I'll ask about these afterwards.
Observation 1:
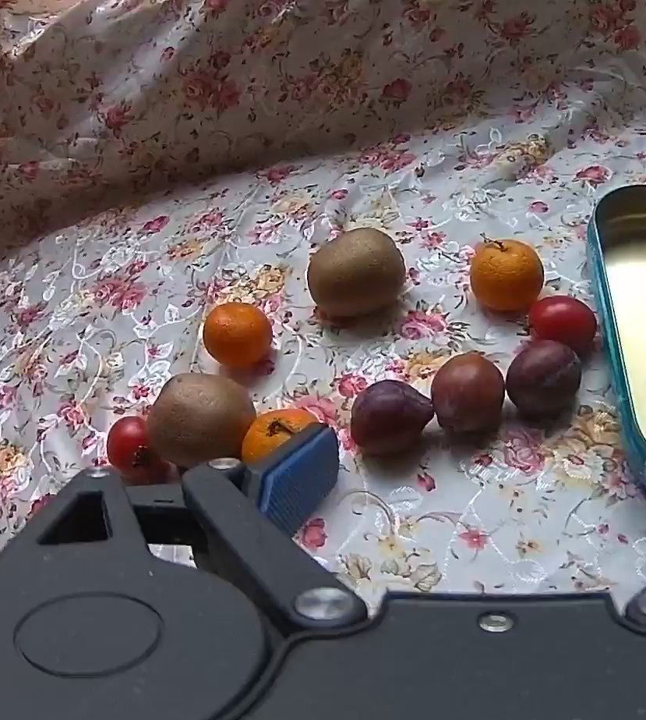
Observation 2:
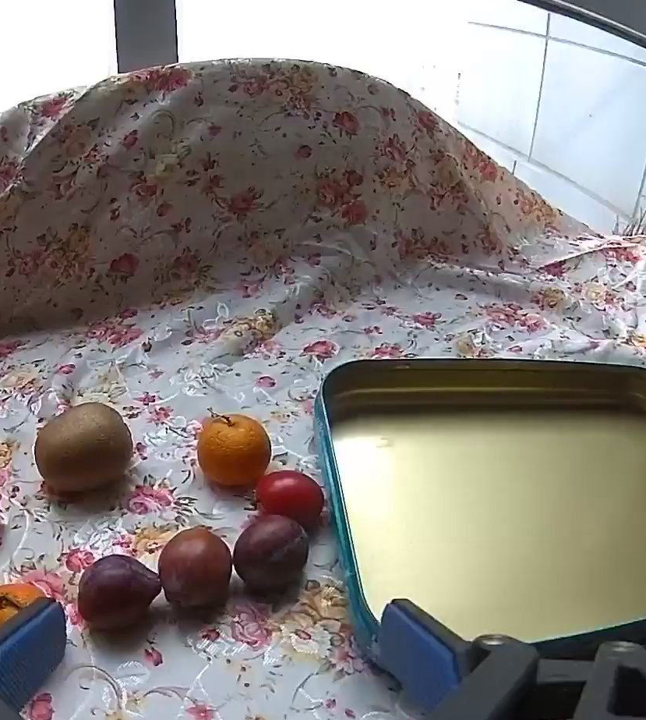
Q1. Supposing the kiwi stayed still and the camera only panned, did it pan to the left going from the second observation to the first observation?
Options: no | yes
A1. yes

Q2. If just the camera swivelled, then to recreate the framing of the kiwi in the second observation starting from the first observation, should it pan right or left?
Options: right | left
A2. right

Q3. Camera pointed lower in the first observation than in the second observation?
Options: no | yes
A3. yes

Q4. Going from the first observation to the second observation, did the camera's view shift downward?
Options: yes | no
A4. no

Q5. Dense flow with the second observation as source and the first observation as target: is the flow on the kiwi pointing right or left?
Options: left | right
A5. right

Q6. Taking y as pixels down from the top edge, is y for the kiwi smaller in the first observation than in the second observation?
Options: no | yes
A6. yes

